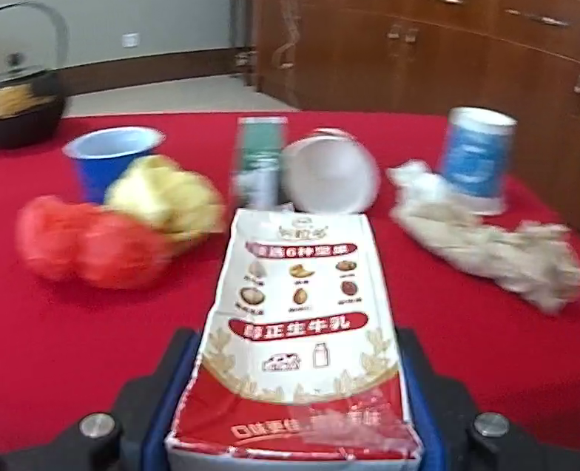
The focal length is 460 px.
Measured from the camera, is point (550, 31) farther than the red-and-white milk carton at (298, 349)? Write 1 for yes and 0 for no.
1
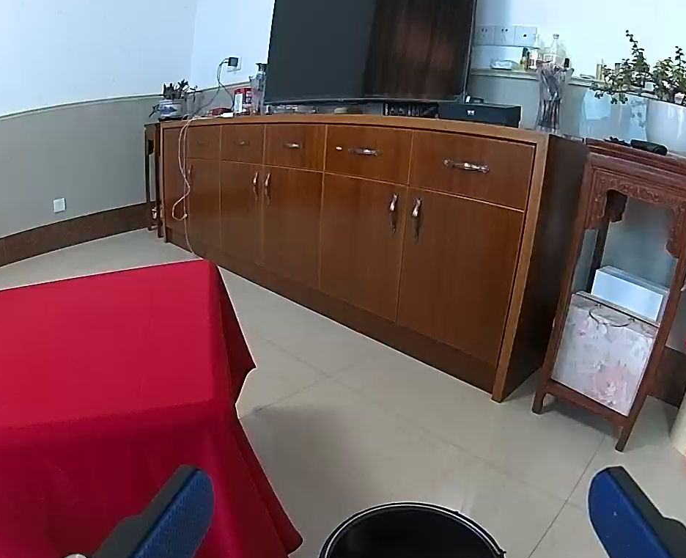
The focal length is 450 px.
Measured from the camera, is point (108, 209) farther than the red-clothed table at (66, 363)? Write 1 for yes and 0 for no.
1
